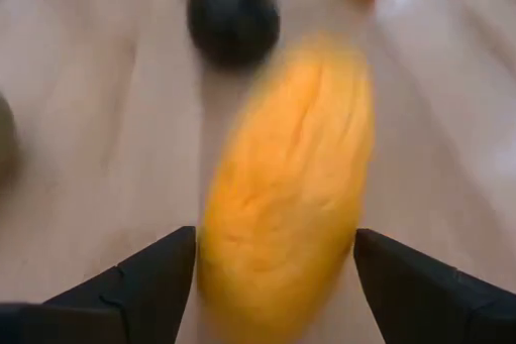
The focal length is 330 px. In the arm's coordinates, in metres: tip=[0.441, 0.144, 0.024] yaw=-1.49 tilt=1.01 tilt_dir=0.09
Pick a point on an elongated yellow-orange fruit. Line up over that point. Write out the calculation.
Elongated yellow-orange fruit: pixel (284, 203)
Spot straight below the gripper: (283, 239)
Offset right in the picture ≈ -0.001 m
Offset up in the picture ≈ 0.005 m
Picture right, in the arm's axes = (cos(yaw), sin(yaw)) = (cos(-1.49), sin(-1.49)) = (0.081, -0.997)
Picture up, in the arm's axes = (-sin(yaw), cos(yaw)) = (0.997, 0.081)
Move = offset right × picture right + offset up × picture up = -0.001 × (0.081, -0.997) + 0.005 × (0.997, 0.081) = (0.005, 0.001) m
Target = tip + move = (0.441, 0.144) + (0.005, 0.001) = (0.446, 0.145) m
Distance to move = √(0.005² + 0.001²) = 0.005 m
Already lined up (within 0.02 m)? 0.005 < 0.02, so yes
